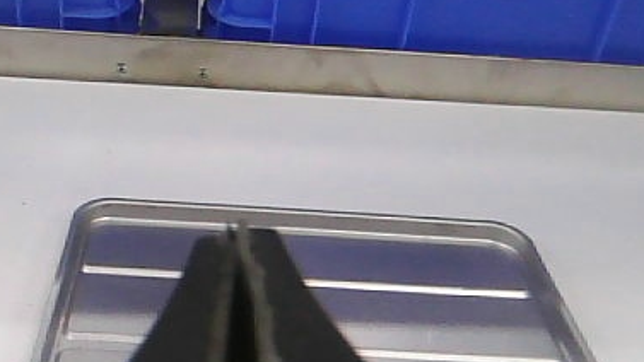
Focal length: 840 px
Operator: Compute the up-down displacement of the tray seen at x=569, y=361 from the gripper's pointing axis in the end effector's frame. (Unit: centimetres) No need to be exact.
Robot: 18 down
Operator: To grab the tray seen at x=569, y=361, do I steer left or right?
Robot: right
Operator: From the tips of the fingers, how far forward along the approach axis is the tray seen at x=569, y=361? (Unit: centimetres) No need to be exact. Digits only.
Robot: 20
